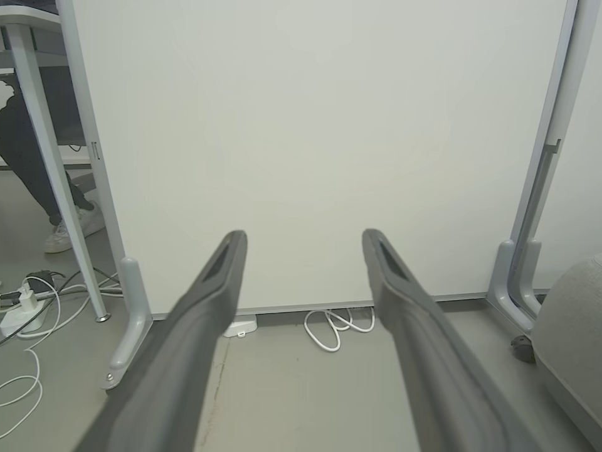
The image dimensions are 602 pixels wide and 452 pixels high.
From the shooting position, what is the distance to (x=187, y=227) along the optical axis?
70.9cm

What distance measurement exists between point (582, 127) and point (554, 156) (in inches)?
3.43

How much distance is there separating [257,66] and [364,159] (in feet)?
0.947

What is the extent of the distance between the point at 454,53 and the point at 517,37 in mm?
136

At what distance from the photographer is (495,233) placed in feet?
2.513

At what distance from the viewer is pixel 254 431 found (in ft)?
1.959

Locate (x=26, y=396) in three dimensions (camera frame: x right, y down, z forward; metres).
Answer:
(-0.606, 0.377, 0.673)

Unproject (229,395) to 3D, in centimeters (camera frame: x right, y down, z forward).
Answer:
(-15.4, 36.5, 67.0)

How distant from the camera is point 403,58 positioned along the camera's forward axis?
0.586 meters

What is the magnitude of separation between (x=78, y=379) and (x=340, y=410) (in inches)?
23.79

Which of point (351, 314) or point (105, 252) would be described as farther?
point (105, 252)

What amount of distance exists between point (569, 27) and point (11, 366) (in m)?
1.493

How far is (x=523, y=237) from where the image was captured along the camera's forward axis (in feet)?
2.559

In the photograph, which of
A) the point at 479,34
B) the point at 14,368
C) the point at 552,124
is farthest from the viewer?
the point at 14,368

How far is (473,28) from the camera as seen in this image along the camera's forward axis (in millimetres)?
569

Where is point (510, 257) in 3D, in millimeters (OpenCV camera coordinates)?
(563, 86, 792)

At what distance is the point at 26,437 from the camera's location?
1.944 feet

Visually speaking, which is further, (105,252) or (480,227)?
(105,252)

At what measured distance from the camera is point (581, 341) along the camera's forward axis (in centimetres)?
48.8

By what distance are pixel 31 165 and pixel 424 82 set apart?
4.717ft

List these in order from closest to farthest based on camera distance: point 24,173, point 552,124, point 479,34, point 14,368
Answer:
point 479,34 → point 552,124 → point 14,368 → point 24,173

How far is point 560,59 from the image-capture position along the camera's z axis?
0.601 metres
